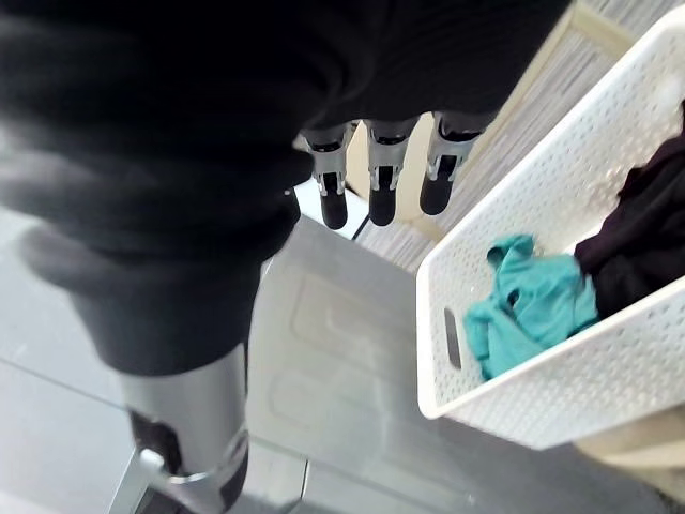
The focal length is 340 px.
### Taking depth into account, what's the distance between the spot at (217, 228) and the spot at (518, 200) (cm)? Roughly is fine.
about 49 cm

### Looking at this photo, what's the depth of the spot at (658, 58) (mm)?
about 318 mm

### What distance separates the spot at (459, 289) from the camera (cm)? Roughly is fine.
about 51 cm

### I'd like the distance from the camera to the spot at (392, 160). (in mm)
about 158 mm

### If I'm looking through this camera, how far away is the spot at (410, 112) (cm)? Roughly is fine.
about 8 cm

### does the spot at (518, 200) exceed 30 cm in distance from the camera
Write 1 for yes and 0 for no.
1

